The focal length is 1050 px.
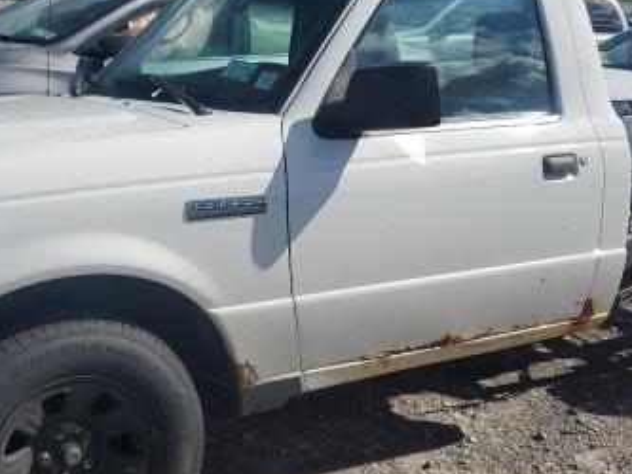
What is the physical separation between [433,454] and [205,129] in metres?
1.77

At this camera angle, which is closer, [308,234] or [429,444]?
[308,234]

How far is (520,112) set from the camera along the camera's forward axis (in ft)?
13.0

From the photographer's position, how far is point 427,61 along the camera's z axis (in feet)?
12.5

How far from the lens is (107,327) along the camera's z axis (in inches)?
119

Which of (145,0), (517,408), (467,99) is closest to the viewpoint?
(467,99)

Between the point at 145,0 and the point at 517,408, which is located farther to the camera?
the point at 145,0

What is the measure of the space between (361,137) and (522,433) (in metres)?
1.72

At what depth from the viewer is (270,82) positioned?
11.6ft

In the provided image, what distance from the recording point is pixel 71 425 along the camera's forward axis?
9.97 feet

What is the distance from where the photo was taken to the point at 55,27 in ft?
24.4

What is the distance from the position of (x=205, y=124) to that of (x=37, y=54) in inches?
164

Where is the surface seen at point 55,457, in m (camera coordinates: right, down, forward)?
(-0.76, 0.65, 3.04)

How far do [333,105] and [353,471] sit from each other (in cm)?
150

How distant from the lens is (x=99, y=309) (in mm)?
3169

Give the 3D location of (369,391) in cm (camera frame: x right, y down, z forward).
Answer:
(24, 70, 479)

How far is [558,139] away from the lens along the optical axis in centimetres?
397

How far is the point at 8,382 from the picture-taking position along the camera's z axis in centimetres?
283

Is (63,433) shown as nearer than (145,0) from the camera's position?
Yes

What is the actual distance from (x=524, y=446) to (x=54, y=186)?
238cm

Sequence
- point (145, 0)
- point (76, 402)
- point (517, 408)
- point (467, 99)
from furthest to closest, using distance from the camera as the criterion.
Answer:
point (145, 0) → point (517, 408) → point (467, 99) → point (76, 402)

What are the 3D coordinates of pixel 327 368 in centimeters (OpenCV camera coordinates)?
(4, 45, 357)

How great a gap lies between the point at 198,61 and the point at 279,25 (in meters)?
0.34
